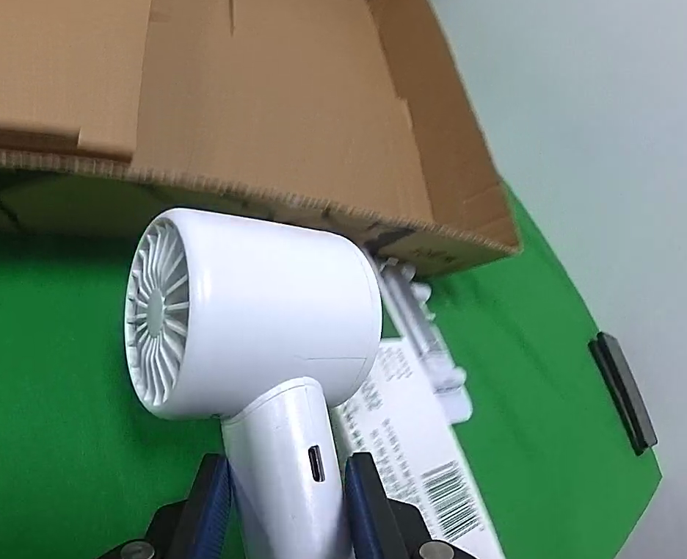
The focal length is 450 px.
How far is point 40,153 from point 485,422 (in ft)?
0.969

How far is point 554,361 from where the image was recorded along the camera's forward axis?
1.392 feet

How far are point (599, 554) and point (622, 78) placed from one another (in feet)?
2.283

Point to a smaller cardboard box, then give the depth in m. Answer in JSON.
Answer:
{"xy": [56, 52], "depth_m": 0.138}

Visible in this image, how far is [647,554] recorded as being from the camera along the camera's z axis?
488 millimetres

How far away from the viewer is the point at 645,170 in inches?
22.83

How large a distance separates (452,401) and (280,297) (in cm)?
19.7

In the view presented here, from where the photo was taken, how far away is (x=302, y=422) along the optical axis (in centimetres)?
10.4

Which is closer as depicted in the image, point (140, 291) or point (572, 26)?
point (140, 291)

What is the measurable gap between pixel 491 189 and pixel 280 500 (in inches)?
11.39

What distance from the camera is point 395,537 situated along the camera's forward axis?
0.078 metres

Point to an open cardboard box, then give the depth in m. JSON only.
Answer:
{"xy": [261, 59], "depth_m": 0.304}

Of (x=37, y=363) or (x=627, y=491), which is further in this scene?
(x=627, y=491)

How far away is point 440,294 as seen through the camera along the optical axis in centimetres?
34.6

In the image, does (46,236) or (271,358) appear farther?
(46,236)

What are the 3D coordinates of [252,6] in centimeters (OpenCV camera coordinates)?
(-6.6, -23.0, 32.2)

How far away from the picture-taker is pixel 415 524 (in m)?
0.087

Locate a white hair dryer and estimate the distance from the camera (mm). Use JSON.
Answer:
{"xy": [261, 324], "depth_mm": 102}

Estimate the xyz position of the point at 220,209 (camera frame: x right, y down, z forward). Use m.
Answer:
(-0.054, -0.032, 0.195)

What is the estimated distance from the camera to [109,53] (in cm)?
15.6
